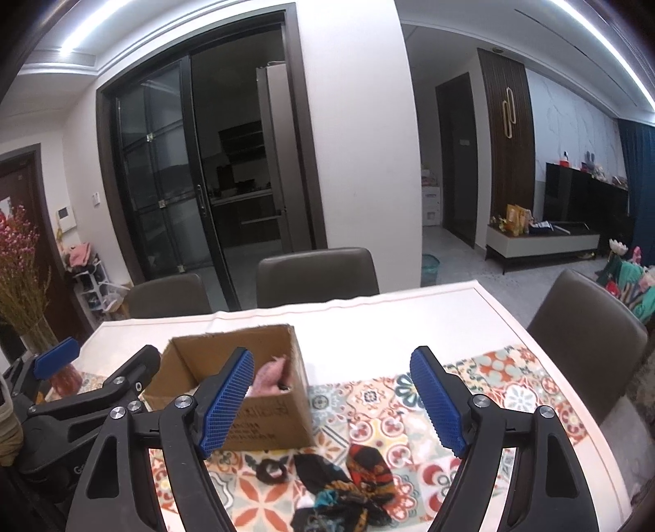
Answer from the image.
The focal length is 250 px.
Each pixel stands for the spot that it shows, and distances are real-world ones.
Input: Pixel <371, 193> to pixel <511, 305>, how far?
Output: 1442 mm.
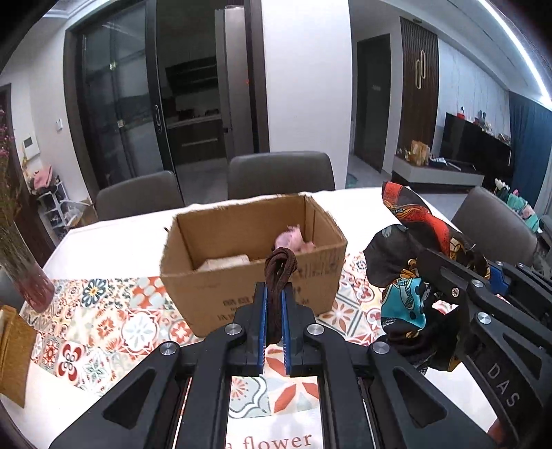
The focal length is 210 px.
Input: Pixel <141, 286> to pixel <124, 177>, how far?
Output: 1526 mm.
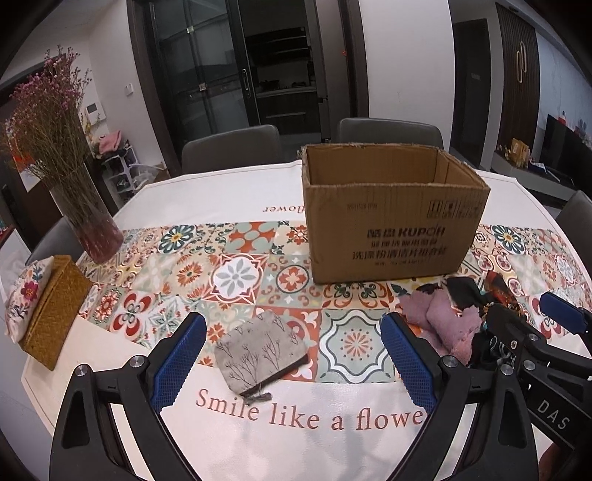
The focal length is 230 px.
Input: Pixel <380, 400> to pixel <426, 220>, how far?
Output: 208 mm.
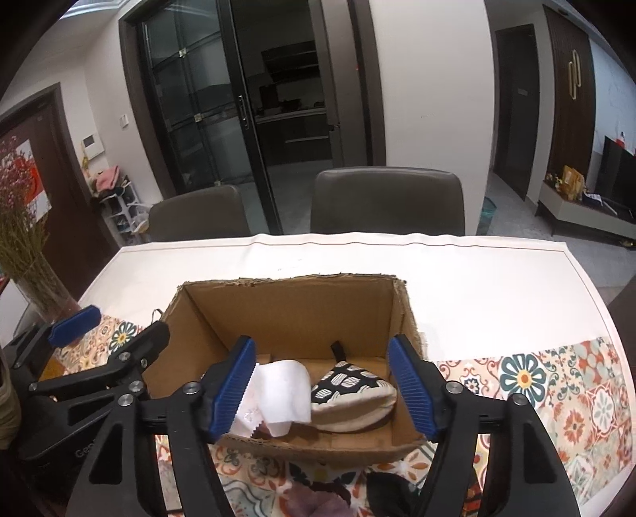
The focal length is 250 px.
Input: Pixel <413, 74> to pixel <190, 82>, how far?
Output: 1293 mm.
